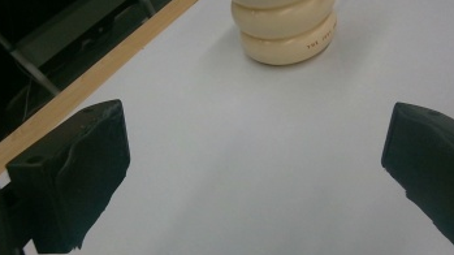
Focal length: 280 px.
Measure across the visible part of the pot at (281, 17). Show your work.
True size ≈ 10.4 cm
Edges: (233, 17), (336, 17)
Apparent size = 336 − 233 = 103 px
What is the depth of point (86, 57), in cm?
189.0
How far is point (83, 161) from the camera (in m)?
0.071
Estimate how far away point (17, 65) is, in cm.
135.5
